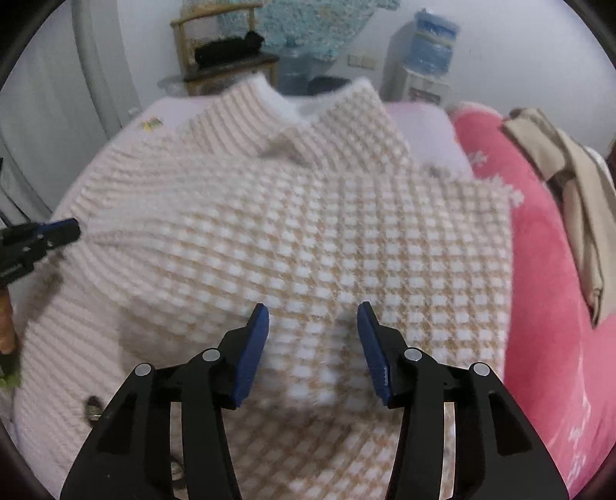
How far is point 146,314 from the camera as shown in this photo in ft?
0.39

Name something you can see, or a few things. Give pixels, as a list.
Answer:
- beige garment (577, 200)
- pink blanket (547, 269)

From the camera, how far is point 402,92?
111.4 centimetres

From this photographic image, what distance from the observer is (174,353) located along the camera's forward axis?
11.1 centimetres

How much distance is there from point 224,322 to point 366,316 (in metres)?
0.08

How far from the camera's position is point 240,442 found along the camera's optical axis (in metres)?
0.09

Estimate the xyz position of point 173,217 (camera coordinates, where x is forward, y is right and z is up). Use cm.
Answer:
(14.6, -10.0, 2.5)

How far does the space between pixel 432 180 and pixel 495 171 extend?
0.460 ft

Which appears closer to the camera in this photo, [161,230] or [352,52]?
[161,230]

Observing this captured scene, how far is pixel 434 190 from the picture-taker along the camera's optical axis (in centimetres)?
16.9

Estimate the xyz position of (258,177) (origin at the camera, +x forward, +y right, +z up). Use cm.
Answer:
(17.8, -4.4, 6.0)

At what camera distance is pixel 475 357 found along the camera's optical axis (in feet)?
0.35

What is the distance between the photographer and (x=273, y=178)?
0.18 m

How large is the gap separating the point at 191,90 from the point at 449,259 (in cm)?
107.2

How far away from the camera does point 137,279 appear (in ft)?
0.42

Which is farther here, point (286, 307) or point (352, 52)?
point (352, 52)

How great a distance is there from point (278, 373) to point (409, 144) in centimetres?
26.6

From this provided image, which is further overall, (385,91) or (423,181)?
(385,91)
